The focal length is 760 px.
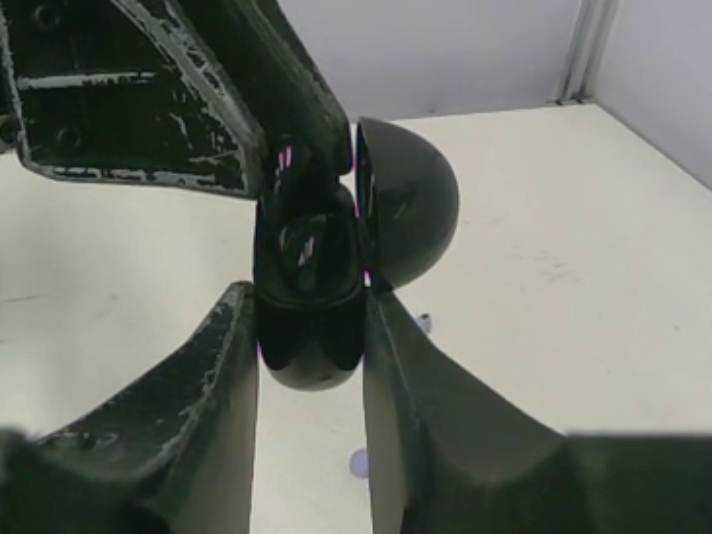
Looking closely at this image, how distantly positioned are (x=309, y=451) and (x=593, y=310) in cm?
25.8

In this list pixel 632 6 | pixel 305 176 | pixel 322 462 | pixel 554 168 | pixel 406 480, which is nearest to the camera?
pixel 406 480

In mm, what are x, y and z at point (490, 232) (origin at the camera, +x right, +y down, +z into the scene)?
(114, -30, 655)

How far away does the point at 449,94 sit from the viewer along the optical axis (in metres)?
0.907

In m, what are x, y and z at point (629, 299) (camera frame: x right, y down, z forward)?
(0.213, 0.024, 0.605)

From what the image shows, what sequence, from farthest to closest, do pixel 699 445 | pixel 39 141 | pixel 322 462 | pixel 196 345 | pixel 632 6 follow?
pixel 632 6
pixel 322 462
pixel 39 141
pixel 196 345
pixel 699 445

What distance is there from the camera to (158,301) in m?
0.544

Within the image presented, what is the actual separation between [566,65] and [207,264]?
1.882 ft

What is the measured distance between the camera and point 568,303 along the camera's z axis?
593 millimetres

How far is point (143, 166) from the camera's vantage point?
0.170 metres

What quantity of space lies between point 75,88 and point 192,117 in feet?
0.154

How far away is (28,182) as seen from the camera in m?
0.644

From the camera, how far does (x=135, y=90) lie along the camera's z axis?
0.167 m

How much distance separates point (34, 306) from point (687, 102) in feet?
2.166

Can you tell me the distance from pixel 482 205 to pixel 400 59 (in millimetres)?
252

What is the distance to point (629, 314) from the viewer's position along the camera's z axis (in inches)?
23.23

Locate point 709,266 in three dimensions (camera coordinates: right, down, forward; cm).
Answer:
(29.6, -0.2, 65.0)

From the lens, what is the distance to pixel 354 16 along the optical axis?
31.42 inches

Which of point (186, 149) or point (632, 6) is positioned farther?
point (632, 6)

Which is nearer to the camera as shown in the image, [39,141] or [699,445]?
[699,445]

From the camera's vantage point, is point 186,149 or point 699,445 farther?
point 186,149

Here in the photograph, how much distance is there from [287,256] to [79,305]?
17.38 inches

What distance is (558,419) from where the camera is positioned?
1.637 feet
